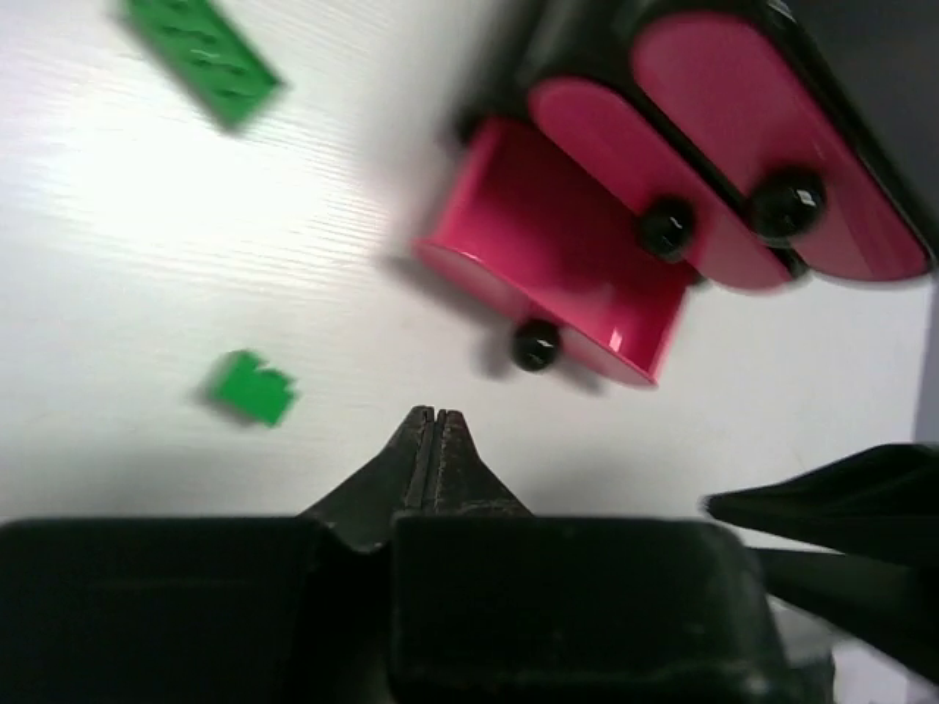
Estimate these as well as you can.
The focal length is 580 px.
Question: Suppose the picture is rotated 180 degrees. Which side of the gripper would the knob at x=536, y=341 then be on, left or right?
Answer: left

Question: A curtain drawn across the picture starting from the right side would cover which first, the knob or the dark green lego at x=245, y=387?
Answer: the knob

Question: If the camera had to face the dark green lego at x=245, y=387 squarely, which way would it rotate, right or left?
Answer: left

